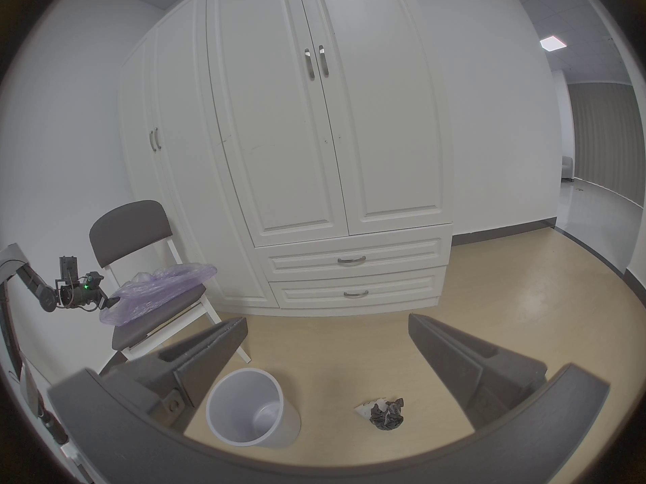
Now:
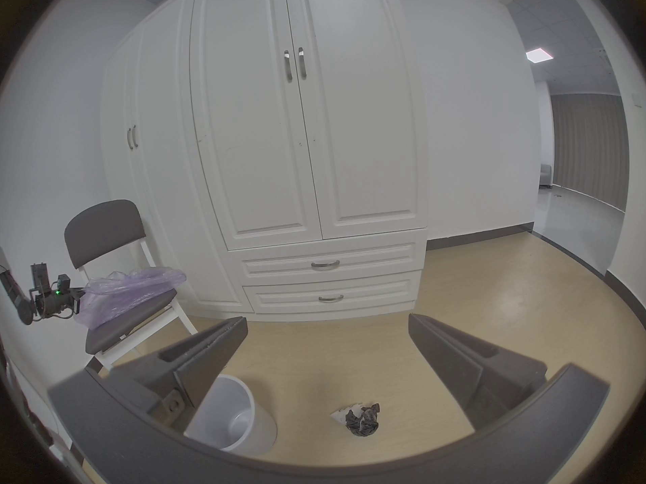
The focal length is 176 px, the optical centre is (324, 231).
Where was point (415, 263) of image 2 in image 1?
[440, 258]
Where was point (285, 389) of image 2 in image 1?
[310, 382]
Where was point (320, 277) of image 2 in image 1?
[346, 272]
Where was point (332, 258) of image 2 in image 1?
[358, 253]
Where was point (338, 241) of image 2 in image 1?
[364, 237]
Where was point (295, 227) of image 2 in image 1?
[322, 223]
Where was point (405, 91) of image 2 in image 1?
[427, 85]
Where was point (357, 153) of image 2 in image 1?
[383, 149]
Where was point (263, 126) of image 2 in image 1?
[287, 124]
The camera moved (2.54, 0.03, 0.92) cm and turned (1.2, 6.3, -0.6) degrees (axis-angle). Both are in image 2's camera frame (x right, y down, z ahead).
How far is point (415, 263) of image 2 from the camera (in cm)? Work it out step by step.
In image 1: (440, 258)
Lens distortion: too large to triangulate
Depth by eye ~ 65.7 cm
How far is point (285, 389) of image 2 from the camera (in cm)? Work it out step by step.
In image 1: (310, 382)
Lens distortion: too large to triangulate
Depth by eye ~ 51.1 cm
